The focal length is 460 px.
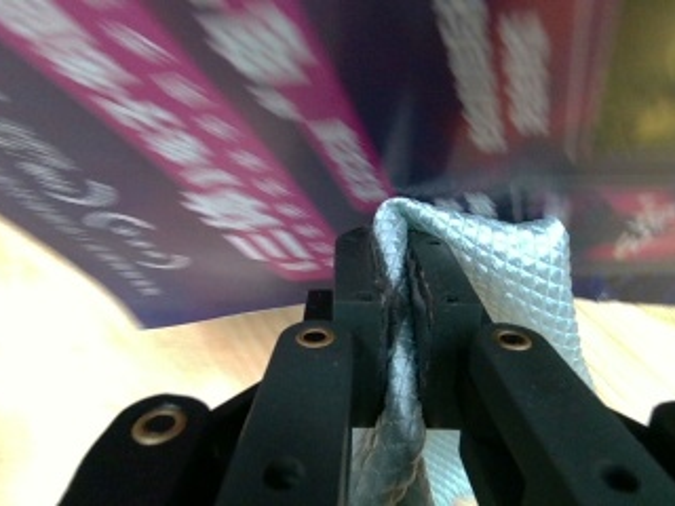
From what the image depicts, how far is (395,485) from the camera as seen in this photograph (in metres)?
0.079

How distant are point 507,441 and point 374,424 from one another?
0.096 feet

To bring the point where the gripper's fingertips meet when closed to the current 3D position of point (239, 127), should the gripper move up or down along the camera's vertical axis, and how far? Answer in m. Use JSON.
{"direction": "up", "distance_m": 0.036}

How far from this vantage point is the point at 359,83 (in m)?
0.091

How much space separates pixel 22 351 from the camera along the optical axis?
0.194 m

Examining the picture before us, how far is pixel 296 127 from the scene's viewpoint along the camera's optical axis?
0.101 m

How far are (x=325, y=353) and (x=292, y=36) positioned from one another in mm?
56

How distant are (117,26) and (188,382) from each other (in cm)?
14.5

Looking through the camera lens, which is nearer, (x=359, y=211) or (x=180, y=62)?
(x=180, y=62)

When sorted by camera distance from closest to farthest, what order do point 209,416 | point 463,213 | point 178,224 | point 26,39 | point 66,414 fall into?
point 209,416
point 26,39
point 463,213
point 178,224
point 66,414

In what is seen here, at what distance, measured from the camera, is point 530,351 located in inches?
2.65

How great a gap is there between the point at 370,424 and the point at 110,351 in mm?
153

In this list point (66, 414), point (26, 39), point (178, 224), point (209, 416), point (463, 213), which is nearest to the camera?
point (209, 416)

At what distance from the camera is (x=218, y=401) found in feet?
0.614

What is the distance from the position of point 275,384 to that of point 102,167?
3.08 inches

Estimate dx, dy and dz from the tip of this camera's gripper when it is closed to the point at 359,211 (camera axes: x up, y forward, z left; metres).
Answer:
(0.019, 0.003, 0.006)

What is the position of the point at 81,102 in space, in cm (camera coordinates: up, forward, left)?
(3.1, 9.5, 5.3)

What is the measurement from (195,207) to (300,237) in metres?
0.031

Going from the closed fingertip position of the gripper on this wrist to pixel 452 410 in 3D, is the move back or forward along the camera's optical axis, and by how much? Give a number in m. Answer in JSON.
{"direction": "back", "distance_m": 0.032}

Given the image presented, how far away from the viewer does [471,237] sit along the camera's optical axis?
0.098 m

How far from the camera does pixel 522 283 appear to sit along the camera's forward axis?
9.8 centimetres

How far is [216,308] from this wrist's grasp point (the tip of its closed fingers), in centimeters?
8.1

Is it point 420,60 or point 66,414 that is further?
point 66,414

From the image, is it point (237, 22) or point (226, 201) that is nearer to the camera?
point (237, 22)

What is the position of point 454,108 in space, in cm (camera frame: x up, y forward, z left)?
(3.0, 9.5, -2.4)

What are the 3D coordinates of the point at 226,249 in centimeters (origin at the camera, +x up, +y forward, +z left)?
(0.1, 14.0, 3.4)

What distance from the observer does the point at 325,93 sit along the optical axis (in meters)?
0.093
